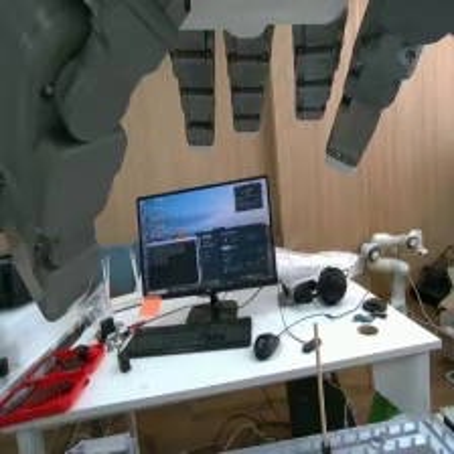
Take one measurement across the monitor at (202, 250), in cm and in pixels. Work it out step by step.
Actual size ≈ 54.1 cm
Edge pixels: (140, 256), (273, 244)
Apparent size = sqrt((273 - 140)^2 + (256 - 244)^2) = 134 px
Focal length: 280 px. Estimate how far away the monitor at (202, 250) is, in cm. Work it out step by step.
Depth = focal length * actual size / apparent size = 280 * 54.1 / 134 = 113.0 cm
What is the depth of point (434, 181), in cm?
281.1
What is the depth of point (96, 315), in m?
1.14
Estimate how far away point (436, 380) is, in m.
1.89
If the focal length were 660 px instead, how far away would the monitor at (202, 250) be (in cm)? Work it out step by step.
Depth = focal length * actual size / apparent size = 660 * 54.1 / 134 = 266.5 cm
